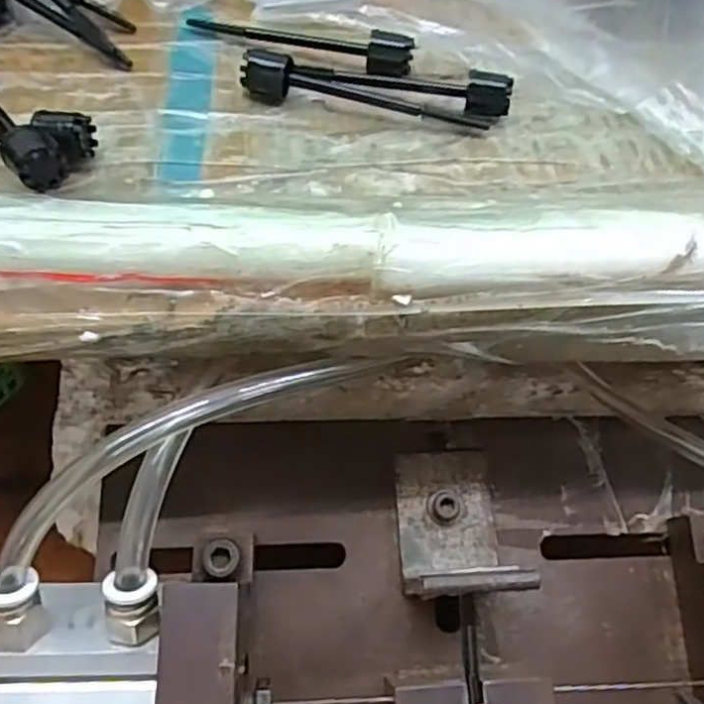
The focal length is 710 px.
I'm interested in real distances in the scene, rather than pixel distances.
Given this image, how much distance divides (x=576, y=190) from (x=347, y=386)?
0.384 feet

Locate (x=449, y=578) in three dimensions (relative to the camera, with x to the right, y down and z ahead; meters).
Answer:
(0.029, 0.067, 0.209)

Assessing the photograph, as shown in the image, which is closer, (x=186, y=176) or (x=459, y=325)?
(x=459, y=325)

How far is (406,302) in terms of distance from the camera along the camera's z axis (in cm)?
19.6

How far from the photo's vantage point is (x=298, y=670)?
24.2cm

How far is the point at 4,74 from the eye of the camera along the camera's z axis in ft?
0.84

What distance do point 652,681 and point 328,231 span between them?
194 mm

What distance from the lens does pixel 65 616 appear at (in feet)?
0.66

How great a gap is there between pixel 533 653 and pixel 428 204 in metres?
0.16

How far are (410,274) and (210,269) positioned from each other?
54mm

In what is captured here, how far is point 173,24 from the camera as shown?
279 millimetres

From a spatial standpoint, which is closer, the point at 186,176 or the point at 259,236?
the point at 259,236

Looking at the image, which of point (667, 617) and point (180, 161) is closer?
point (180, 161)

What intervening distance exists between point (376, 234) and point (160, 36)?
0.469 ft

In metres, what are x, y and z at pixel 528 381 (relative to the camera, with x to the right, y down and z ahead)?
(0.075, 0.012, 0.299)

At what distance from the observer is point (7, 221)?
190 millimetres

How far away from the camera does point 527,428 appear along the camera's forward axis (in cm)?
27.7

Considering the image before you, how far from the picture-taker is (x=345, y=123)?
0.830 feet

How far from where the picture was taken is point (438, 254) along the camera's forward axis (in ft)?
0.64

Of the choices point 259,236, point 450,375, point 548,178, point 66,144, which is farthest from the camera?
point 450,375

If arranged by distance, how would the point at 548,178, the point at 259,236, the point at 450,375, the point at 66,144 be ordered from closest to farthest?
the point at 259,236, the point at 66,144, the point at 548,178, the point at 450,375

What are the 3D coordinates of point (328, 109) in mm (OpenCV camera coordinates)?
(-8, -88, 260)

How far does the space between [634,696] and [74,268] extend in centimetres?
23.4
